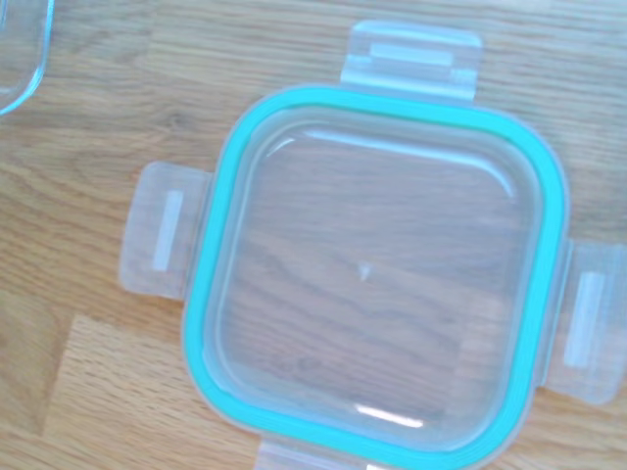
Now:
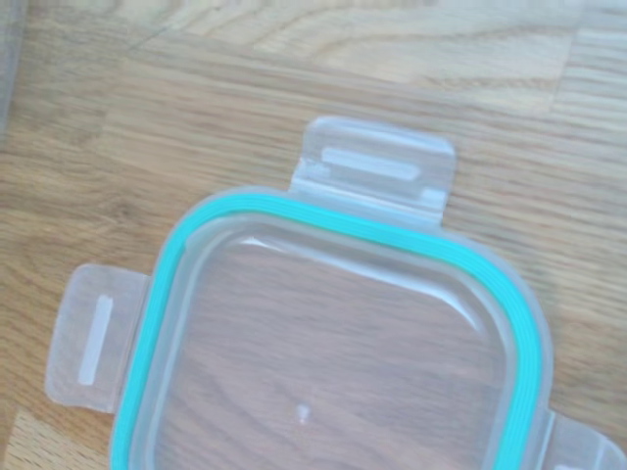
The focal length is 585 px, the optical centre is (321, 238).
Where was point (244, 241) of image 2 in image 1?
[297, 135]
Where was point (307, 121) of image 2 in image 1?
[348, 27]
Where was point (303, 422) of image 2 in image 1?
[363, 280]
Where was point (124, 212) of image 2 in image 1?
[177, 121]
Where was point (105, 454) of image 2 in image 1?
[172, 341]
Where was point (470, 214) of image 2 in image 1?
[494, 95]
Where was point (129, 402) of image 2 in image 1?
[200, 284]
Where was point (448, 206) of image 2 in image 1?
[477, 88]
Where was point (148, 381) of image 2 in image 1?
[216, 263]
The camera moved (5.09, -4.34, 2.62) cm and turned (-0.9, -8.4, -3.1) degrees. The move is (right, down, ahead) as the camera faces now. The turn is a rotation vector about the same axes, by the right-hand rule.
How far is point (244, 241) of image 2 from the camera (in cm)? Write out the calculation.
Same point in image 1: (297, 135)
Lens distortion: small
With the camera's turn undone = (297, 135) rotated by (0.9, 8.4, 3.1) degrees = (389, 126)
Disparity in x = 389 - 244 = 145 px
Pixels from centre = 389 - 321 = 68 px
Depth = (focal length × move right - pixels from centre × move ahead) / disparity = (585 × 5.09 - 68 × 2.62) / 145 = (2977.65 - 178.16) / 145 = 2799.49 / 145 = 19.3 cm
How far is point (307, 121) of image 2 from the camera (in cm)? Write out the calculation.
Same point in image 1: (348, 27)
Lens distortion: small
With the camera's turn undone = (348, 27) rotated by (0.9, 8.4, 3.1) degrees = (448, 17)
Disparity in x = 448 - 307 = 141 px
Pixels from centre = 448 - 321 = 127 px
Depth = (focal length × move right - pixels from centre × move ahead) / disparity = (585 × 5.09 - 127 × 2.62) / 141 = (2977.65 - 332.74) / 141 = 2644.91 / 141 = 18.8 cm
